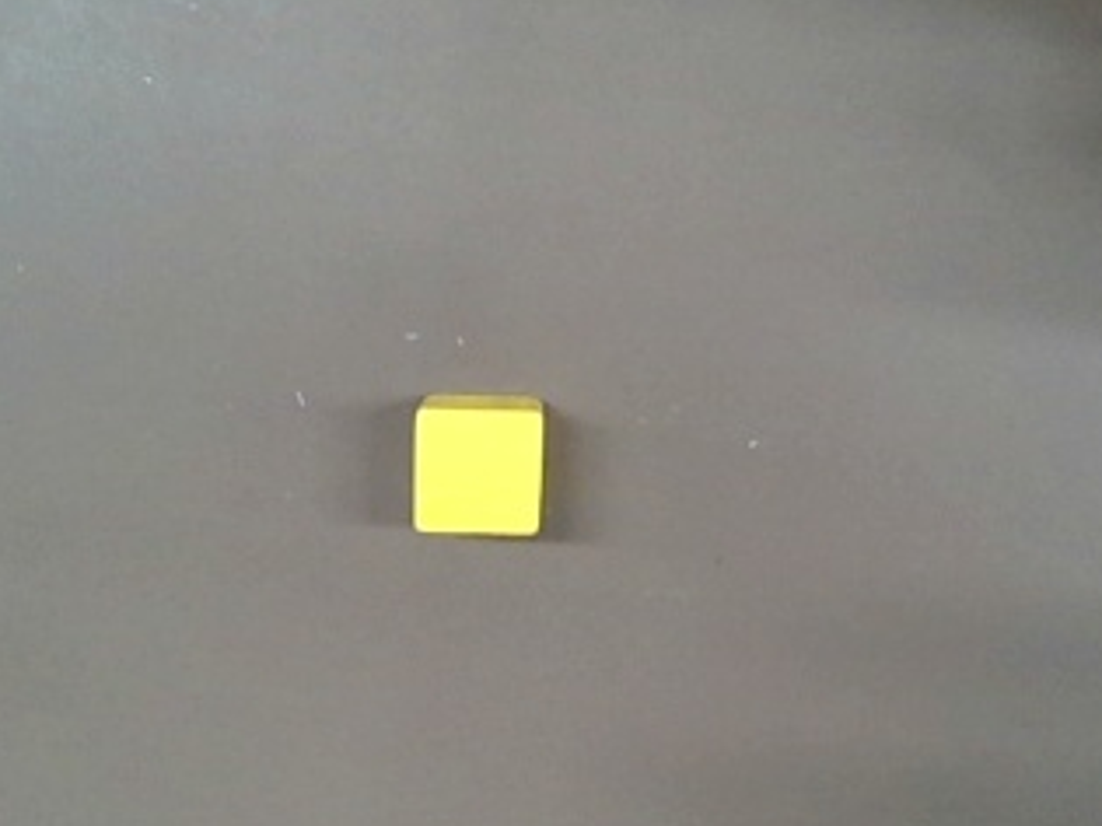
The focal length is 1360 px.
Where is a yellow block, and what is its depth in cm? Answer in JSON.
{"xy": [477, 474], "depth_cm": 53.1}
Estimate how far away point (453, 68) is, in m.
0.556
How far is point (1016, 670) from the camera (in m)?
0.595
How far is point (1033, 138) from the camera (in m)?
0.557
